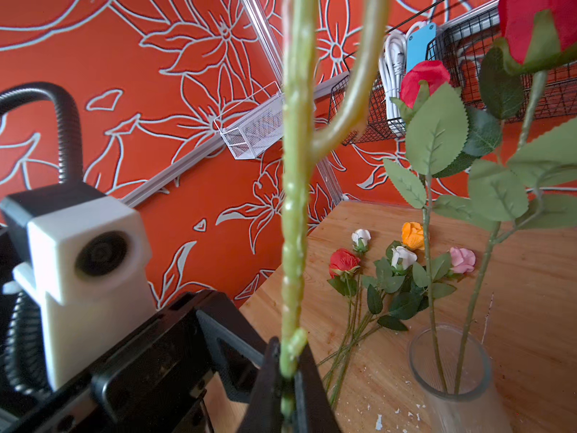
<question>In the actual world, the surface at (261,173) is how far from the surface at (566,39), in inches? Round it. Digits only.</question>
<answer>28</answer>
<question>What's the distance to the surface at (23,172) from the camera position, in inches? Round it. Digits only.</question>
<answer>20</answer>
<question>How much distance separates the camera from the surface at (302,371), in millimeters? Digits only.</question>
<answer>74</answer>
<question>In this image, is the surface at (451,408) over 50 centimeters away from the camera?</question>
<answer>no</answer>
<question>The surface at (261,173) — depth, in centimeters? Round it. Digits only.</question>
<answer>82</answer>
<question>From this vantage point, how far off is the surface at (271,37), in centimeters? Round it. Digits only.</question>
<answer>73</answer>
